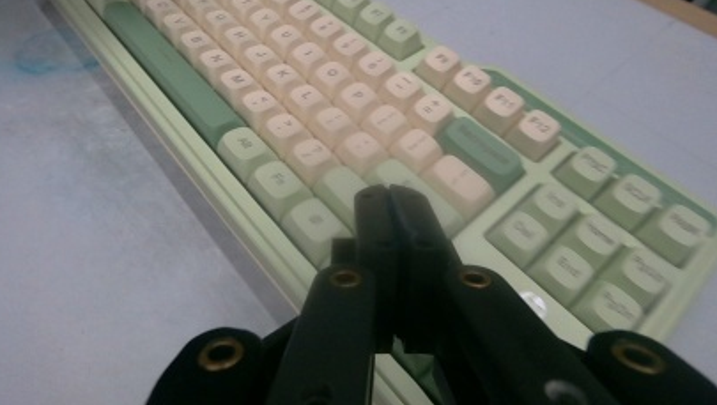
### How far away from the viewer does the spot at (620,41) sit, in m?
about 0.288 m

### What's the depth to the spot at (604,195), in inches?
about 6.1 in

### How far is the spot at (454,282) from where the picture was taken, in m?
about 0.071 m

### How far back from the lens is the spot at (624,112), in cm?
about 24.1 cm

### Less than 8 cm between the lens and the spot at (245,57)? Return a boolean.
false

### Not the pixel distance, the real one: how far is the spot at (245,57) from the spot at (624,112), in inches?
about 9.0 in

